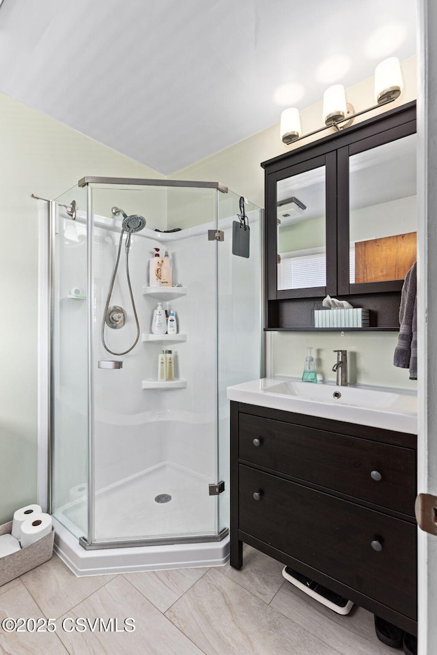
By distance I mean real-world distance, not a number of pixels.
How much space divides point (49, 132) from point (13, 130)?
21 centimetres

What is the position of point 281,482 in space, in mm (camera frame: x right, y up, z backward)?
(275, -676, -1425)

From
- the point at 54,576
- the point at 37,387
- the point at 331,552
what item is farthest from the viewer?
the point at 37,387

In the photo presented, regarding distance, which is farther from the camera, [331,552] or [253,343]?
[253,343]

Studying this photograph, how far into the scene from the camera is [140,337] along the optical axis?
5.90 feet

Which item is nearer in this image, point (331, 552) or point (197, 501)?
point (331, 552)

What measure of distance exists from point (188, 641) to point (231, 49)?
248 cm

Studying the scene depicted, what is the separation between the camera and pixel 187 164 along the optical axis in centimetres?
252

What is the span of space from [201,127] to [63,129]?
2.84 ft

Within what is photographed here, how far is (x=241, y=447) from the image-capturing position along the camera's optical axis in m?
1.57

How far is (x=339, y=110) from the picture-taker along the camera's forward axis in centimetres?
165

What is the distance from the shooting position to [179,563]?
159cm

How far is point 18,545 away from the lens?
5.34 ft

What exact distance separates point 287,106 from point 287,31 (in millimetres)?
481

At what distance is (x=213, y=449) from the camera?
5.82ft

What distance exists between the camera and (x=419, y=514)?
0.47 metres

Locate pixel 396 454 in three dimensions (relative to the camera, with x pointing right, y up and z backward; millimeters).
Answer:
(614, -437, -1131)

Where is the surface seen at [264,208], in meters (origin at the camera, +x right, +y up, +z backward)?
(0.28, 0.73, -2.00)

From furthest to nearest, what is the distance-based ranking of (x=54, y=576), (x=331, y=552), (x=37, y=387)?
(x=37, y=387) → (x=54, y=576) → (x=331, y=552)

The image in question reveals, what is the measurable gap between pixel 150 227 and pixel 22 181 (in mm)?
813

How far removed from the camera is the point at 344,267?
5.48 ft

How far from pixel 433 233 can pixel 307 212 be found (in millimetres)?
1452

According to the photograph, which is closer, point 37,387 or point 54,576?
point 54,576
